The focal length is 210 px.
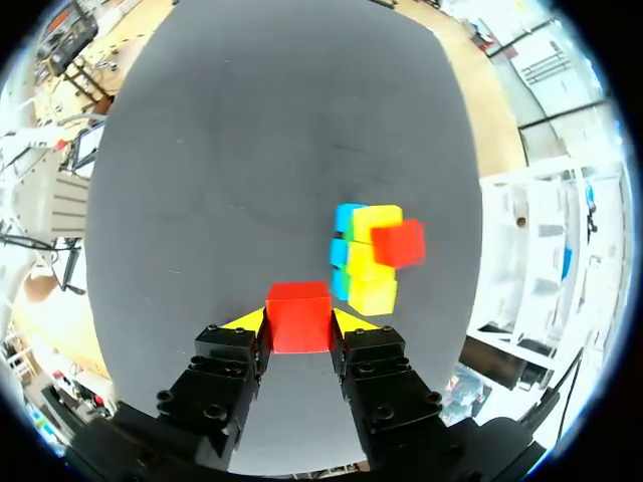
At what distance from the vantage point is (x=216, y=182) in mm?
220

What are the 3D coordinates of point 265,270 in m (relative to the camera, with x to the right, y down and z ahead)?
(-0.047, 0.040, 0.231)

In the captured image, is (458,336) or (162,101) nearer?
(162,101)

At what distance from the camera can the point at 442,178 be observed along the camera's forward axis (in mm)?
281

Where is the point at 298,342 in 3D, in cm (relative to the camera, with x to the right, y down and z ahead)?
(-0.4, 5.1, 9.1)

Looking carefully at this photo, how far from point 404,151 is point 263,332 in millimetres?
290

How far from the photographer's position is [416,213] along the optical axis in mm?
270

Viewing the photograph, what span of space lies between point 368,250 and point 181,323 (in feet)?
0.752

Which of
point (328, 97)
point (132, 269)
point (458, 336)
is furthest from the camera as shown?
point (458, 336)

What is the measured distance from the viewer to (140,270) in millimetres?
199

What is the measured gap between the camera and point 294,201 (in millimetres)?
237

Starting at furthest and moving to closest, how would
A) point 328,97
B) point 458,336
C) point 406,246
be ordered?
point 458,336, point 328,97, point 406,246

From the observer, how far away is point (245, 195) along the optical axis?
22.6cm

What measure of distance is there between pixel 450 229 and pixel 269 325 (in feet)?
1.035

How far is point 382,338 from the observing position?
0.071 metres

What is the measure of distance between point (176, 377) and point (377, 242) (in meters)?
0.311

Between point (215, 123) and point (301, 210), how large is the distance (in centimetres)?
15.4

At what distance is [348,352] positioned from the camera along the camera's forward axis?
0.067 metres

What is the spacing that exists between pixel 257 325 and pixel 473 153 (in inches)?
17.94

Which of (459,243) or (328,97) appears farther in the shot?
(459,243)

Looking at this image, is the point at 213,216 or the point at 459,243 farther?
the point at 459,243

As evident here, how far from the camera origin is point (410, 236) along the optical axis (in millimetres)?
137

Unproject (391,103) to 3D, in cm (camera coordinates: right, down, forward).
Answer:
(12.7, -19.9, 26.3)
